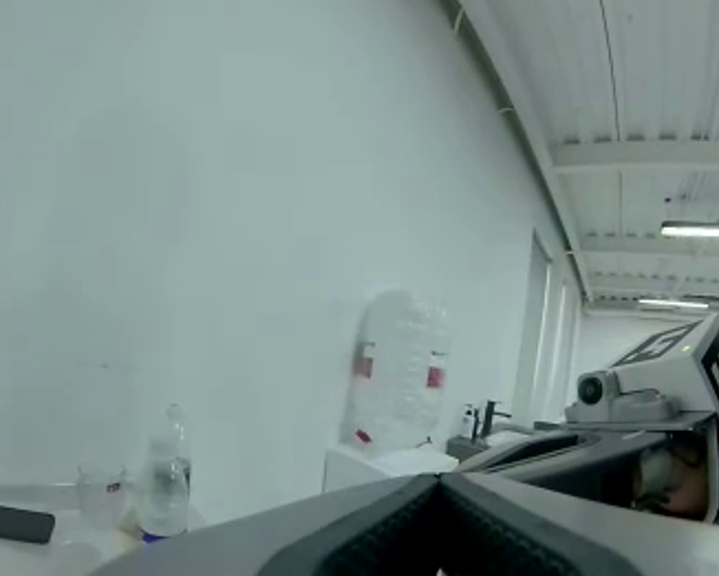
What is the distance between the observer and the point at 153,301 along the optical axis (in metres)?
0.61

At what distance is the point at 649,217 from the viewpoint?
2.48 metres

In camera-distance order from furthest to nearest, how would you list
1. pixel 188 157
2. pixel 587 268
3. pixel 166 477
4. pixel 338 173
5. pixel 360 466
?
1. pixel 587 268
2. pixel 338 173
3. pixel 360 466
4. pixel 188 157
5. pixel 166 477

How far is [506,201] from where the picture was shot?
6.504ft

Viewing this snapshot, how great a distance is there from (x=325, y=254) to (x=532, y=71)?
1.77 metres

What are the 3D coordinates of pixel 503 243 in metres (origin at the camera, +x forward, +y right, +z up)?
(1.946, 0.894, 0.290)

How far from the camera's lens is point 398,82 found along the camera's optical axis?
1.12m

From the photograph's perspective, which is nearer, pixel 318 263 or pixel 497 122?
pixel 318 263

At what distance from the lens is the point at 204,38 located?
63.2 cm

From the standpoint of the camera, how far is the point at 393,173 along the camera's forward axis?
113.0cm

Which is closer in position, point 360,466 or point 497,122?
point 360,466

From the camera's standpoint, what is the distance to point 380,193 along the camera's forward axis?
3.540ft

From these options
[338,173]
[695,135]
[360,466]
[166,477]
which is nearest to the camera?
[166,477]

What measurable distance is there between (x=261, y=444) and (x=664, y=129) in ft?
9.14

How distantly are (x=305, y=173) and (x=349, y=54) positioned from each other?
0.45 metres

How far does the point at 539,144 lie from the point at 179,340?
2301 mm

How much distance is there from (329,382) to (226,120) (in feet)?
2.32

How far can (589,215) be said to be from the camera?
286.1 centimetres

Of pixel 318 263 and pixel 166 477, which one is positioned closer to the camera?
pixel 166 477

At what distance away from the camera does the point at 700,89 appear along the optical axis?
1.14m

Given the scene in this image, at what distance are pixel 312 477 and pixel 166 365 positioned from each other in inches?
20.36

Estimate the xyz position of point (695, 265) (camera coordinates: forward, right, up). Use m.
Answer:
(2.659, 3.848, 0.338)

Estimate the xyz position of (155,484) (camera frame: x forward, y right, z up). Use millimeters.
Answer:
(345, -254, -226)
